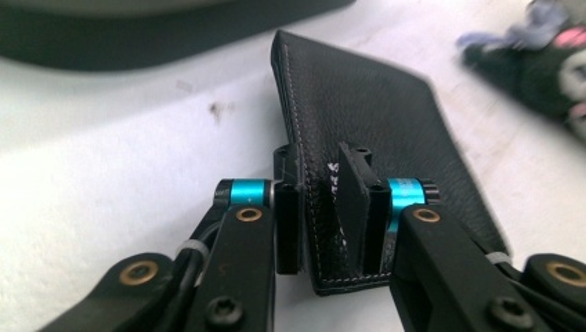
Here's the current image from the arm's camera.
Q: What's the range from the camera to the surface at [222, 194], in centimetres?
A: 8.3cm
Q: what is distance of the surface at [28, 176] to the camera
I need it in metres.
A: 0.107m
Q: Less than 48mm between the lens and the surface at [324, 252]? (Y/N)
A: N
